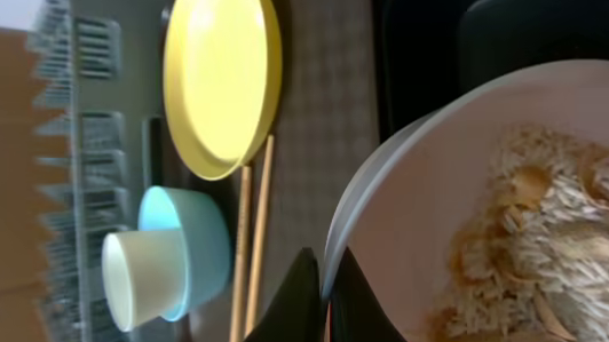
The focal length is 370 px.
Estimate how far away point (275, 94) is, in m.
0.26
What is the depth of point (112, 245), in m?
0.29
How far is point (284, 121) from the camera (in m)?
0.27
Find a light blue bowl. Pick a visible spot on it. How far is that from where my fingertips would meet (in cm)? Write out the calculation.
Where the fingertips would meet: at (316, 278), depth ≈ 9.5 cm
Light blue bowl: at (174, 208), depth ≈ 30.8 cm
Ahead = object depth - fingertip depth = 30.8 - 9.5 = 21.3 cm
Right of the fingertips ≈ -11.8 cm
Down from the fingertips ≈ 2.0 cm
Total distance = sqrt(ahead^2 + right^2 + down^2) = sqrt(21.3^2 + (-11.8)^2 + 2.0^2) = 24.4 cm
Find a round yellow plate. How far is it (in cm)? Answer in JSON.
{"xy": [222, 70], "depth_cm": 31.8}
